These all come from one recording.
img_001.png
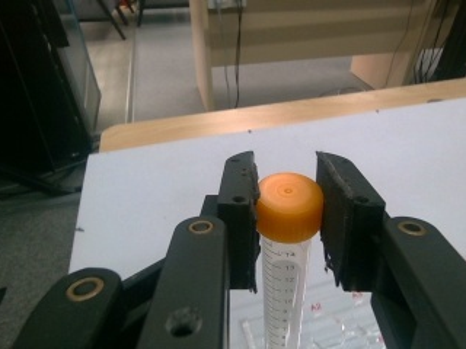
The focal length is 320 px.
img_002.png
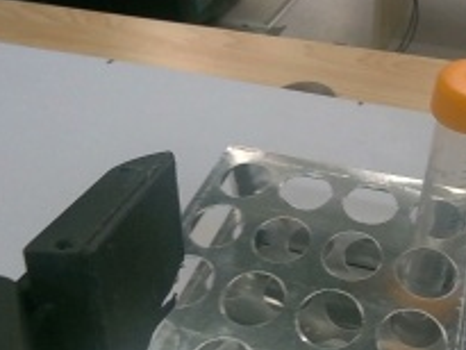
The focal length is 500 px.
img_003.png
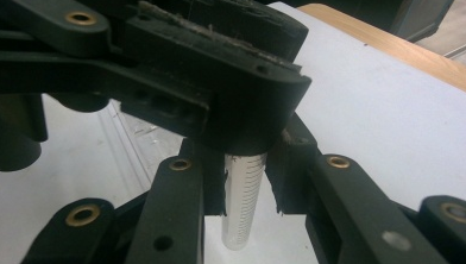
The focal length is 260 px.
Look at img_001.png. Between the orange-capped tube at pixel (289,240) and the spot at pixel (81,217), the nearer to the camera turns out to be the orange-capped tube at pixel (289,240).
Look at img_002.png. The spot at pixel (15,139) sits 35 cm from the camera.
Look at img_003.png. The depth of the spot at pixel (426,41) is 177 cm.
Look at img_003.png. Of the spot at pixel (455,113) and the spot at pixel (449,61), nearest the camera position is the spot at pixel (455,113).
